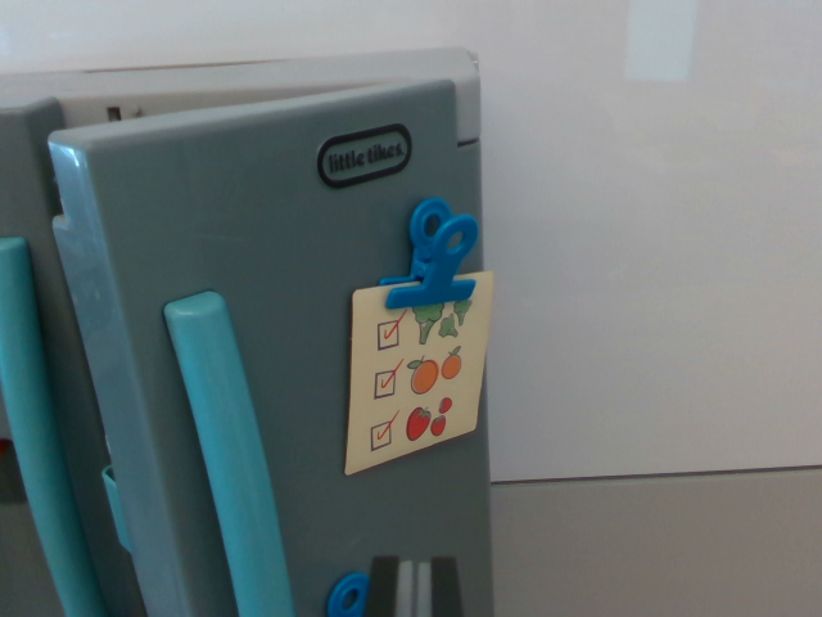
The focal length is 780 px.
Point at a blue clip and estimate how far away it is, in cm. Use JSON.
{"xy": [441, 265], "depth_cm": 30.9}
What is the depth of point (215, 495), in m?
0.242
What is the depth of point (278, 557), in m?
0.257
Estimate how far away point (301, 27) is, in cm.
50.0
